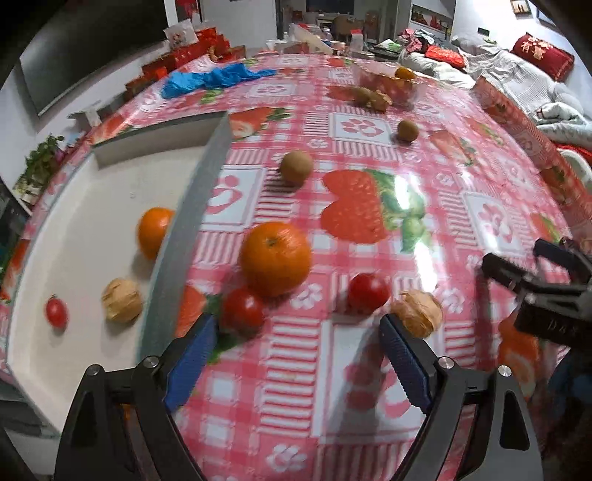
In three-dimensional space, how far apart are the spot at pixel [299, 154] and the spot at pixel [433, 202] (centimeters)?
12

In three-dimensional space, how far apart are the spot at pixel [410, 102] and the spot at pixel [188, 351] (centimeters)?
39

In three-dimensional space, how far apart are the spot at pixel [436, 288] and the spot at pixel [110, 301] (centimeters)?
20

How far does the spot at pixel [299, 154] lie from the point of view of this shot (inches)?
6

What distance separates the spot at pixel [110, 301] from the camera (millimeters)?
96

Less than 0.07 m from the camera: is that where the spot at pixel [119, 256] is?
nope

